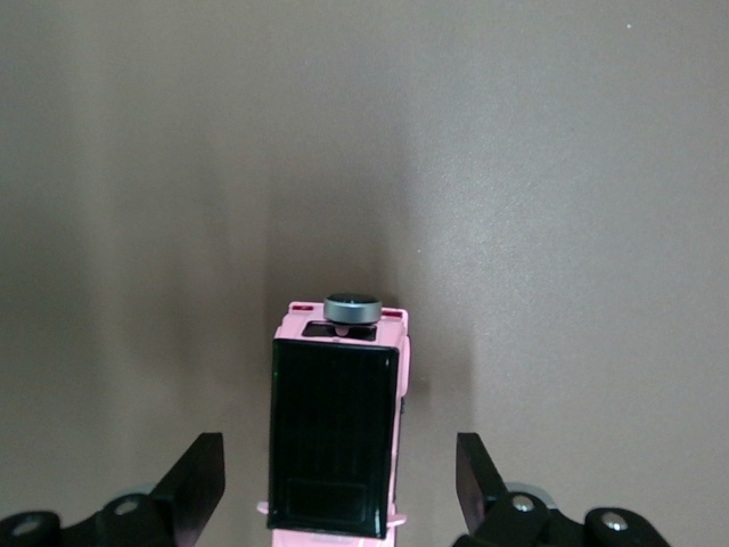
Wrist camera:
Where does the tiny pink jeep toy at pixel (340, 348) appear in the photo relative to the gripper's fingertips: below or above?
above
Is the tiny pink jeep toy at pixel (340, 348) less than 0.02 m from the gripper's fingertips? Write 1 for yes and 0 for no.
0
